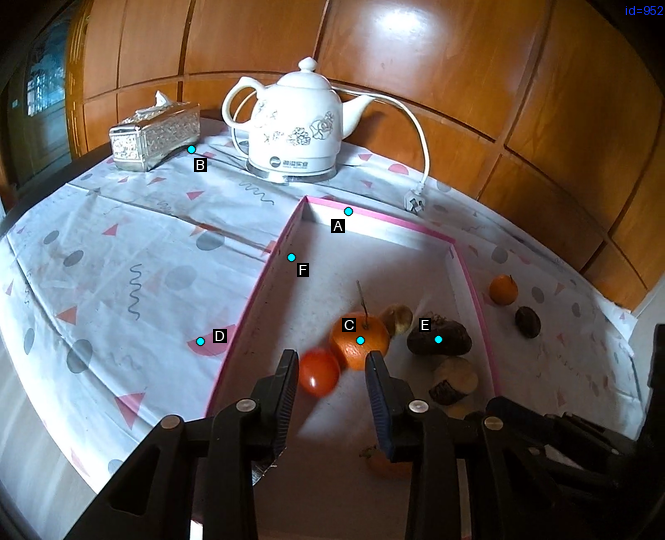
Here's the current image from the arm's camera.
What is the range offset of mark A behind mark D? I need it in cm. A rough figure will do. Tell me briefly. By about 11 cm.
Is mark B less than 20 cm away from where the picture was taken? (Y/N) N
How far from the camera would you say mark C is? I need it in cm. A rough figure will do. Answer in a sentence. It's 16 cm away.
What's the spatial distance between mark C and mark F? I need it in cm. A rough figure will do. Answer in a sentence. It comes to 12 cm.
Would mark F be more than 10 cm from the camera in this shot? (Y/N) Y
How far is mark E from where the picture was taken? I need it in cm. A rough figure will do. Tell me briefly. 17 cm or so.
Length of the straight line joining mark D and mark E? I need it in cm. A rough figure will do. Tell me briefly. About 17 cm.
